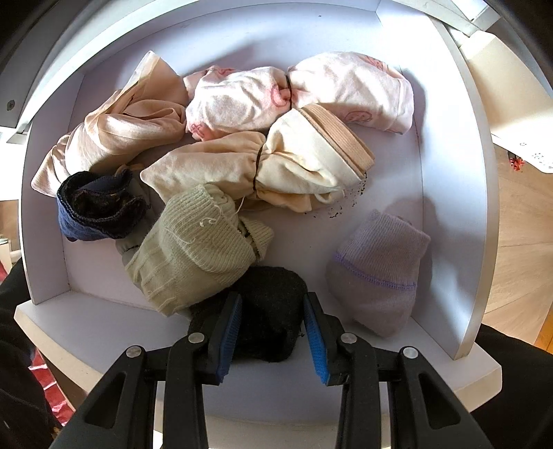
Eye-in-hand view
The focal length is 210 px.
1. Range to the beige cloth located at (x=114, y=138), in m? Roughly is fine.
0.22 m
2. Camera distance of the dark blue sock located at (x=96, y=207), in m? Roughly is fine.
0.23 m
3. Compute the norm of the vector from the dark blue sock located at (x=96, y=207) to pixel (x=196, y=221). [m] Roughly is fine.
0.18 m
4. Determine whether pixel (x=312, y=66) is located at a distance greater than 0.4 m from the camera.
no
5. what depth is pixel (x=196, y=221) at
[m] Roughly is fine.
0.23 m
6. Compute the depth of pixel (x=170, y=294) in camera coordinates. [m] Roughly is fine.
0.24 m
